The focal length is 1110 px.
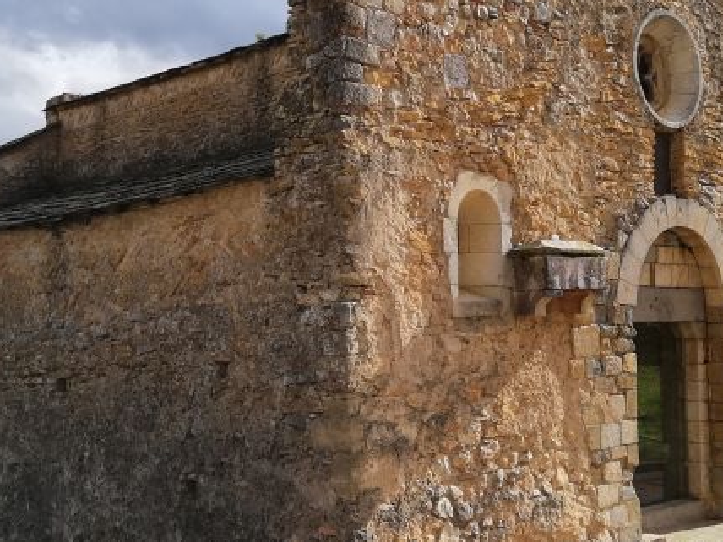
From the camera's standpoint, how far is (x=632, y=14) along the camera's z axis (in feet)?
33.8

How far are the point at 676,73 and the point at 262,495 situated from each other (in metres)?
6.11

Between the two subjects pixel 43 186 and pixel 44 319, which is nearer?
pixel 44 319

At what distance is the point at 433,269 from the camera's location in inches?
323

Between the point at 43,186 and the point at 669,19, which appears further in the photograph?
the point at 43,186

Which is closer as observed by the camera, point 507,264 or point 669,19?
point 507,264

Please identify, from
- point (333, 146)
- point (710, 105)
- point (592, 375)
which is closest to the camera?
point (333, 146)

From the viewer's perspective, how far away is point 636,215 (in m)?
10.2

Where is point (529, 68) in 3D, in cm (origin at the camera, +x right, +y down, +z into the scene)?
(140, -169, 915)

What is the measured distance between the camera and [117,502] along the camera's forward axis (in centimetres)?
928

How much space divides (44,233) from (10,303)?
869 millimetres

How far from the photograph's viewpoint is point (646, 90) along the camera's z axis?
1095cm

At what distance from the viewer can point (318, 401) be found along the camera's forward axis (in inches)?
301

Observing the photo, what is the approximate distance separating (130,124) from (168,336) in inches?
179

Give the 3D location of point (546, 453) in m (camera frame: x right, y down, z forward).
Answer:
(1.48, 1.46, 8.99)

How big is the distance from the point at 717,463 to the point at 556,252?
3.86 metres

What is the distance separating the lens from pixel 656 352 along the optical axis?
11705mm

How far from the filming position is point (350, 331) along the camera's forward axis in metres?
7.57

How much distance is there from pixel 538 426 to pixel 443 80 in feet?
9.42

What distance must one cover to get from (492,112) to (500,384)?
2.15m

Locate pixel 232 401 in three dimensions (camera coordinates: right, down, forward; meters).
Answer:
(-0.97, 0.97, 8.34)

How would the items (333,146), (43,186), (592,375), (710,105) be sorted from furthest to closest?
1. (43,186)
2. (710,105)
3. (592,375)
4. (333,146)

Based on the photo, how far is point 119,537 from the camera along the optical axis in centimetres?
920
